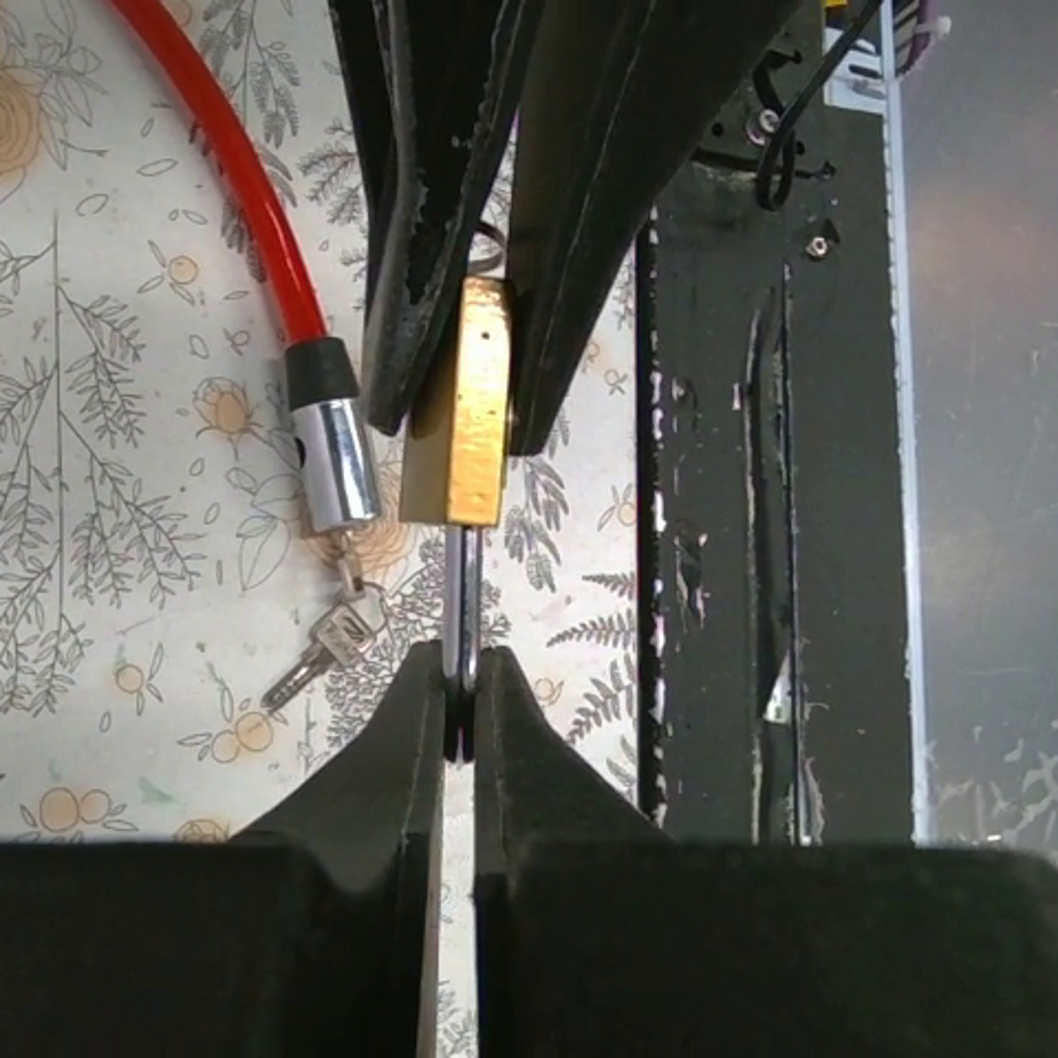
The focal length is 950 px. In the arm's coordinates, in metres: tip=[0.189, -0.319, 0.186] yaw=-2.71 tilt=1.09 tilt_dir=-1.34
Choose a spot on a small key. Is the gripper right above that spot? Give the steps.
Small key: pixel (347, 629)
Where the gripper would land: (285, 684)
Error right in the image ≈ 0.020 m
Error up in the image ≈ 0.019 m
Image right, in the arm's axes = (cos(yaw), sin(yaw)) = (cos(-2.71), sin(-2.71)) = (-0.908, -0.418)
Image up, in the arm's axes = (-sin(yaw), cos(yaw)) = (0.418, -0.908)
Move = error right × image right + error up × image up = 0.020 × (-0.908, -0.418) + 0.019 × (0.418, -0.908) = (-0.010, -0.026) m
Target = tip + move = (0.189, -0.319) + (-0.010, -0.026) = (0.179, -0.345) m
Length of the move = √((-0.010)² + (-0.026)²) = 0.028 m
Lined up (within 0.02 m)? 0.028 ≥ 0.02, so no
